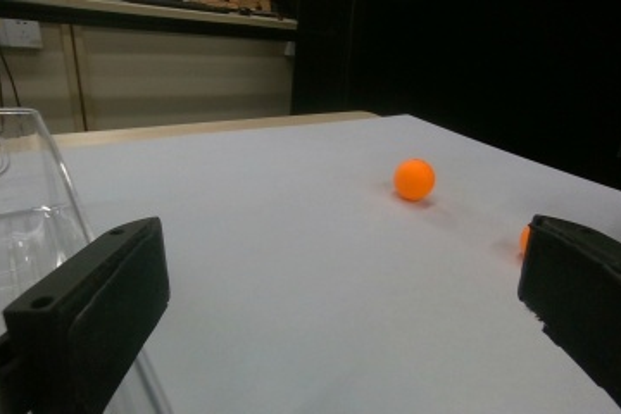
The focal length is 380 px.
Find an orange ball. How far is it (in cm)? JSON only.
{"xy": [413, 175], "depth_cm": 35.6}
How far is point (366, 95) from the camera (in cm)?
136.6
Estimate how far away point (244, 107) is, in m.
1.777
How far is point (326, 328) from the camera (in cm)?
21.2
